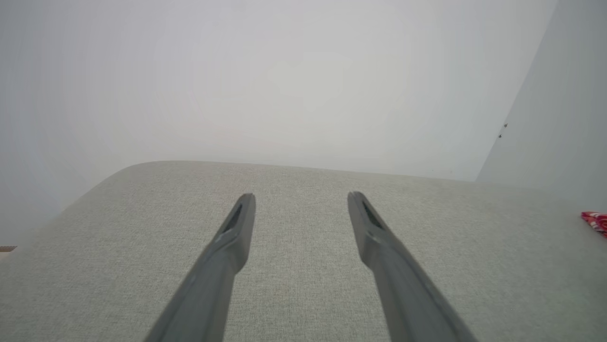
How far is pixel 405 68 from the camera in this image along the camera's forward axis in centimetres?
62.3

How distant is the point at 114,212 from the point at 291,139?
1.482 feet

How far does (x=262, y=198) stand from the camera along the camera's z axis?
38.4 cm

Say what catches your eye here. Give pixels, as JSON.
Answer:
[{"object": "garment", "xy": [595, 222]}]

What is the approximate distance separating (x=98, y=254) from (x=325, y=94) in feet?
1.87

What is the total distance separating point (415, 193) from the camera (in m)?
0.45

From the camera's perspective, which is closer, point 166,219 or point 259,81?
point 166,219

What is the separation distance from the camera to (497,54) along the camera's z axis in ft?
2.05

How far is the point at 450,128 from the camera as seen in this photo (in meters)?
0.71

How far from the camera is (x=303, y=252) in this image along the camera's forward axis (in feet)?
0.94

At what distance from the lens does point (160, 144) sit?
0.66 meters

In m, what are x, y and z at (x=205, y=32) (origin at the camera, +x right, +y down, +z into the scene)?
(-0.233, -0.306, 0.540)

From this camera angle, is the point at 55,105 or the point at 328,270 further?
the point at 55,105

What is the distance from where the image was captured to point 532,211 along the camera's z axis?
438 mm

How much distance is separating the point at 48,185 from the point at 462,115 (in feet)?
4.29

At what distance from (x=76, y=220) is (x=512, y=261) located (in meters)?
0.62

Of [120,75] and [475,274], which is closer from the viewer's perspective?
[475,274]

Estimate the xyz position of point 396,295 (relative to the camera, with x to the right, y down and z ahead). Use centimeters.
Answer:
(2.5, 3.6, 6.0)
